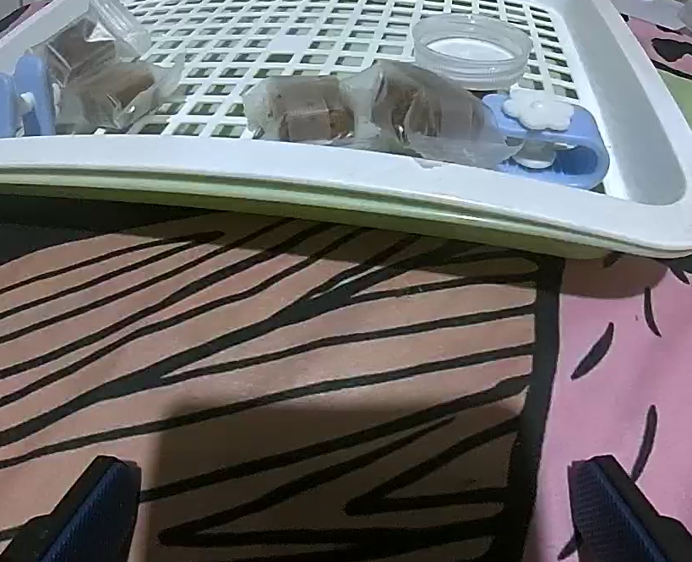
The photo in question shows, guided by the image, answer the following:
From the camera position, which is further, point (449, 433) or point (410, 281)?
point (410, 281)

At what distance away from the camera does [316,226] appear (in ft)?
0.53

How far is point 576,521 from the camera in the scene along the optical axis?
99 mm

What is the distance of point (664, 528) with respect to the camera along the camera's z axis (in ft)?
0.23

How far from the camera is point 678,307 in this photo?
0.455 ft

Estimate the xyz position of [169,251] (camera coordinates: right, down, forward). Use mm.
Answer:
(-55, -10, 156)

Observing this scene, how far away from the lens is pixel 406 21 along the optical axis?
0.24 metres

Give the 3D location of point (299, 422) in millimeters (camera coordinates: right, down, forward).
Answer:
(-11, 33, 119)

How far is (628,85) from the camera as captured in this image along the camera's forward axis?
17.3 cm

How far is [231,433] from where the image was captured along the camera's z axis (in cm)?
11.8

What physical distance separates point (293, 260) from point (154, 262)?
0.04m

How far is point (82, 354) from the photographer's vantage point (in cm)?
13.2

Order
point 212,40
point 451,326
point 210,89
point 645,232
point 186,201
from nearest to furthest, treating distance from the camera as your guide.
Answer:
point 645,232 → point 451,326 → point 186,201 → point 210,89 → point 212,40

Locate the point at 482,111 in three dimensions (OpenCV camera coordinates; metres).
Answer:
(0.037, -0.047, 0.134)

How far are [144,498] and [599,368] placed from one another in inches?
4.72

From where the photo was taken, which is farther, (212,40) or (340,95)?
(212,40)

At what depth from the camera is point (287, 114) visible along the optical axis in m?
0.15

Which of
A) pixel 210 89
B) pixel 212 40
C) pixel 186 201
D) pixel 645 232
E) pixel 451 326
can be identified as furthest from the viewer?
pixel 212 40

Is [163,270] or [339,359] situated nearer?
[339,359]

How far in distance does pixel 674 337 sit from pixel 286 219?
0.412 feet

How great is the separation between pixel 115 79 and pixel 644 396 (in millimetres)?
205

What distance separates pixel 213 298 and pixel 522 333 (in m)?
0.09
